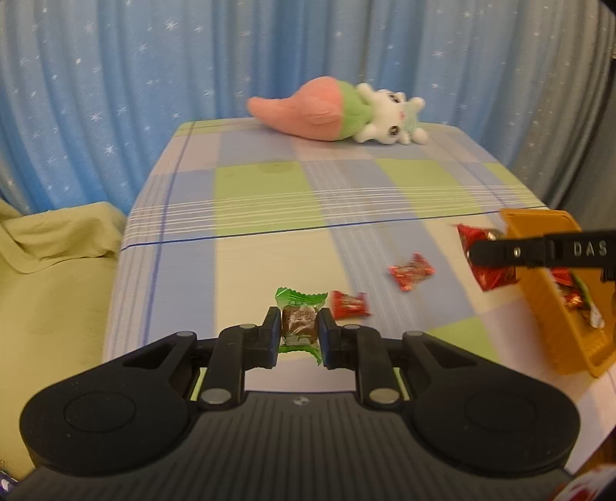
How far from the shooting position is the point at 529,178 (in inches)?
41.69

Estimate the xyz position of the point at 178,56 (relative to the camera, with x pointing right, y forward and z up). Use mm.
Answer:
(-305, 560, 468)

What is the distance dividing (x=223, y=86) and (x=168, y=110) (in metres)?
0.167

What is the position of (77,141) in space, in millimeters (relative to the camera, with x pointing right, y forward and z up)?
(-689, 646, 318)

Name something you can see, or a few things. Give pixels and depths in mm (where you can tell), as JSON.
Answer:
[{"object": "cloth", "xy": [282, 263], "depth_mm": 337}, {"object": "yellow-green cloth-covered seat", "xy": [50, 277]}, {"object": "green-wrapped candy", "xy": [299, 323], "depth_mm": 145}, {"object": "checked tablecloth", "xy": [269, 216], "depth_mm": 394}, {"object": "red candy", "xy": [489, 274]}, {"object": "pink-and-green plush rabbit", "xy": [338, 116], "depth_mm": 493}]

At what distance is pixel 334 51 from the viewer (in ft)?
1.912

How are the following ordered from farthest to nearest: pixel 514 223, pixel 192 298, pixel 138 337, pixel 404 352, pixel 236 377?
pixel 514 223, pixel 192 298, pixel 138 337, pixel 404 352, pixel 236 377

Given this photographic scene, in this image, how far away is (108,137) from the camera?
2.146 feet

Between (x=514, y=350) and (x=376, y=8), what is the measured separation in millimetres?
777

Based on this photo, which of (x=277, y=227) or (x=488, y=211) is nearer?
(x=277, y=227)

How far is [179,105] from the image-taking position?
65.8 cm

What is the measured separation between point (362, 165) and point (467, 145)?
1.253 ft

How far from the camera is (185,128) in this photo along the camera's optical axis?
0.621m

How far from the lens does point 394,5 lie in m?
0.551

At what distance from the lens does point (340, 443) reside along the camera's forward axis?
0.046 m

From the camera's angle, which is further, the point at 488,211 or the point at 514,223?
the point at 488,211

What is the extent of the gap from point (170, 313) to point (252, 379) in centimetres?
11.4

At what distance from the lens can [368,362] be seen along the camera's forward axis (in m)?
0.077
